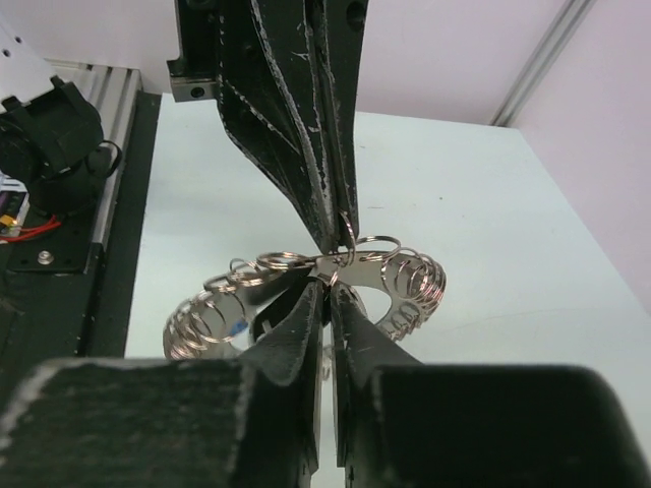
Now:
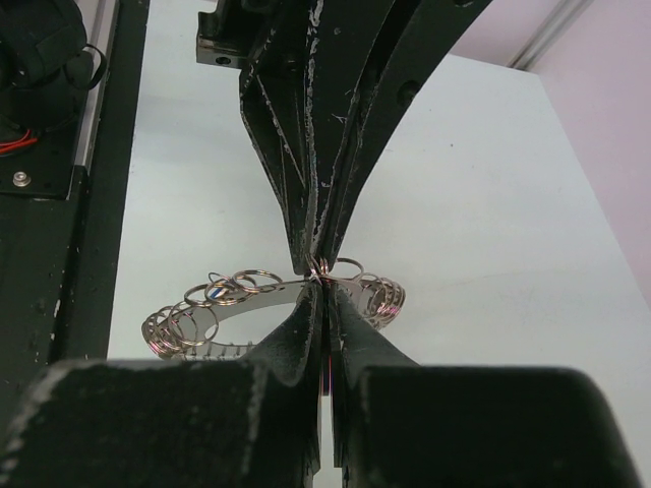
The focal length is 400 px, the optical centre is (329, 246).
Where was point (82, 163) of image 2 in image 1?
[99, 240]
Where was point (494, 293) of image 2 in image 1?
[498, 333]
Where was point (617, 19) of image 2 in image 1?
[577, 75]
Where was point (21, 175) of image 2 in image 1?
[46, 254]
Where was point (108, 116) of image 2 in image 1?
[123, 199]
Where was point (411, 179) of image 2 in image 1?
[404, 232]
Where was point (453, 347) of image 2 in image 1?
hidden
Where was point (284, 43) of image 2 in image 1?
moved
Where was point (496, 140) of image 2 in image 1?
[484, 190]
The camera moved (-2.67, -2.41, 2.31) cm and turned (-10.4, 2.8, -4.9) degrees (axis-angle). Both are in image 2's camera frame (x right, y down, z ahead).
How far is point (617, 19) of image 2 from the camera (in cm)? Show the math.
Same point in image 1: (577, 75)
Lens distortion: small
Without the rotation = (577, 75) rotated by (10.4, -2.8, 4.9) degrees = (590, 12)
Disparity in x = 590 − 617 = -27 px
Pixels from centre = 590 − 329 = 261 px
Depth = (focal length × move right − pixels from centre × move ahead) / disparity = (400 × (-2.67) − 261 × 2.31) / (-27) = (-1068 − 602.91) / (-27) = -1670.91 / (-27) = 61.9 cm
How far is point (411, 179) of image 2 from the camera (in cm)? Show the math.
Same point in image 1: (404, 232)
Lens distortion: small
Without the rotation = (404, 232) rotated by (10.4, -2.8, 4.9) degrees = (389, 164)
Disparity in x = 389 − 411 = -22 px
Pixels from centre = 389 − 329 = 60 px
Depth = (focal length × move right − pixels from centre × move ahead) / disparity = (400 × (-2.67) − 60 × 2.31) / (-22) = (-1068 − 138.6) / (-22) = -1206.6 / (-22) = 54.8 cm
